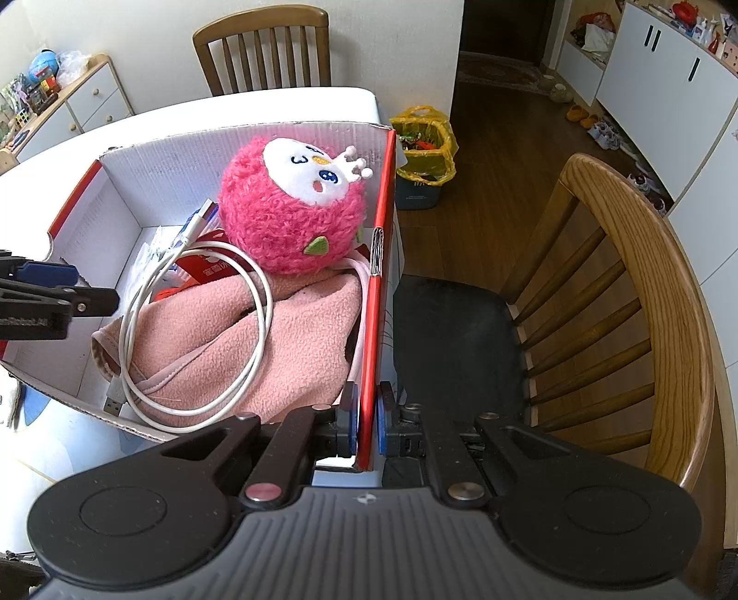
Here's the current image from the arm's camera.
The z-distance from the camera to pixel 487,77 is 1891 millimetres.
A straight line from pixel 572,381 to the plush at 295,208 would be 478 millimetres long.
From the viewpoint of this photo, the yellow bag at 422,157 is 1071 millimetres away.
Of the plush at 295,208 and pixel 432,222, the one sitting further away is pixel 432,222.
In this image, the depth of pixel 572,381 is roughly 453 millimetres.
Measured from the camera, the farther of pixel 526,560 and pixel 600,130 is pixel 600,130.
Of pixel 504,308 and pixel 457,129, the camera is farther from pixel 457,129.
